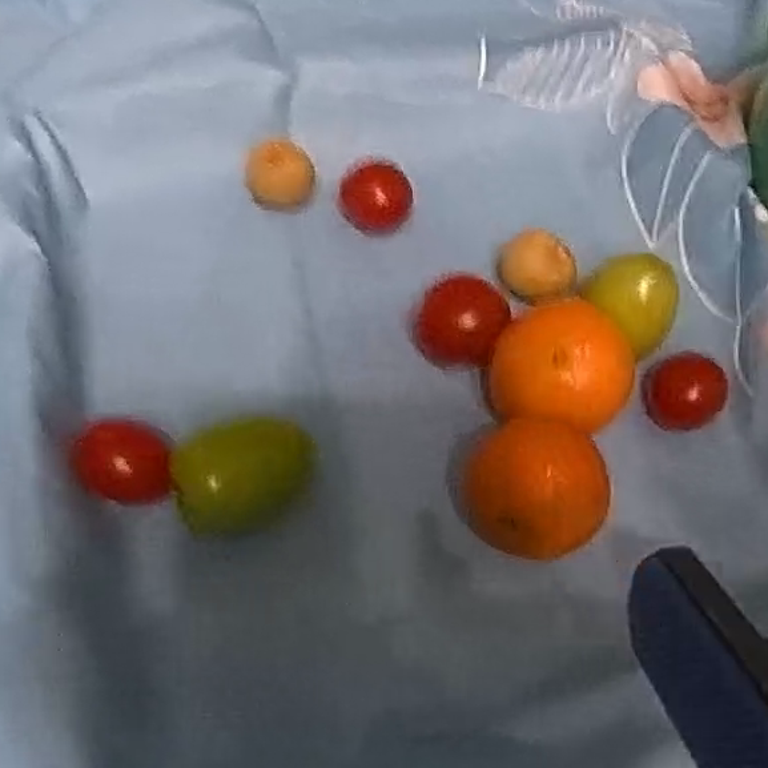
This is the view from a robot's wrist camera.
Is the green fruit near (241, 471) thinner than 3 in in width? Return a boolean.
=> True
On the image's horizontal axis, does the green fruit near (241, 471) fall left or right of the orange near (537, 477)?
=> Left
